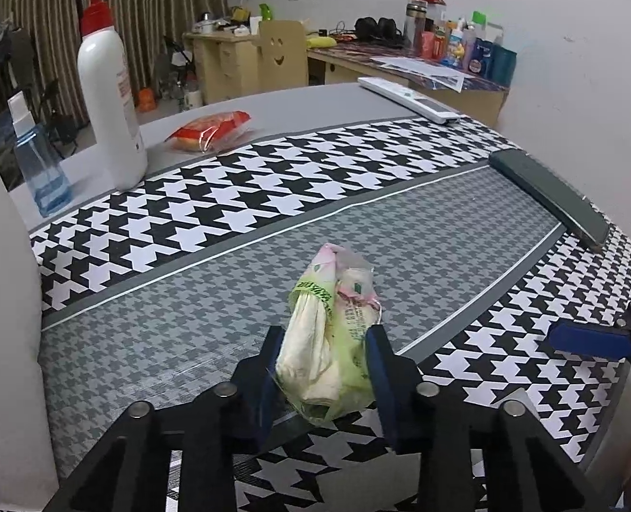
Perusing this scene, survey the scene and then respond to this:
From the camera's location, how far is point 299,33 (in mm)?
748

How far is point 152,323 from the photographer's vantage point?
5.54 inches

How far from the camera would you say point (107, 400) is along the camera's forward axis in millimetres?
108

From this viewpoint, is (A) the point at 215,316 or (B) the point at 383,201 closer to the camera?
(A) the point at 215,316

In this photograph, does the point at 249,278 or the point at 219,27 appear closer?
the point at 249,278

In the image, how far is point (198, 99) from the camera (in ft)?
7.265

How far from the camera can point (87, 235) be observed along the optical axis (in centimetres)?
18.5

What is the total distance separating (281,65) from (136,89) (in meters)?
2.828

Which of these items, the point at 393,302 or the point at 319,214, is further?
the point at 319,214

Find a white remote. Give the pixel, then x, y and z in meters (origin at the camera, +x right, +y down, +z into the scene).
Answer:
(409,99), at (0.131, -0.221, 0.359)

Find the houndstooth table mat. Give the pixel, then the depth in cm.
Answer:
[227, 193], 21.9 cm

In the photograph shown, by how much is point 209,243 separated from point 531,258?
235 mm

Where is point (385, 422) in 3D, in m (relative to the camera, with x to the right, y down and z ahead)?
(0.020, 0.049, 0.075)

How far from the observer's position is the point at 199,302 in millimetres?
152

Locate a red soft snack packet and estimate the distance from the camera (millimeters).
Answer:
(211,130), 251 millimeters

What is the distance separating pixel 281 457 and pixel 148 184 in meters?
0.237

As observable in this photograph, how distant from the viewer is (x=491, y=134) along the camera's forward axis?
1.161 feet

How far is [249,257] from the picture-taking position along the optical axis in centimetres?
17.6

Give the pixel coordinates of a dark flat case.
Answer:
(553, 197)

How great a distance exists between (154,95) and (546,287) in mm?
3628

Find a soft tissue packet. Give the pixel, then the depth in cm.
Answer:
(338, 298), 12.4 cm

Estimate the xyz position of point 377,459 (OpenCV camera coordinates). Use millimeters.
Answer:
(25, 86, 101)

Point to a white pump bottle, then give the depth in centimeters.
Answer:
[108, 106], 16.7 centimeters
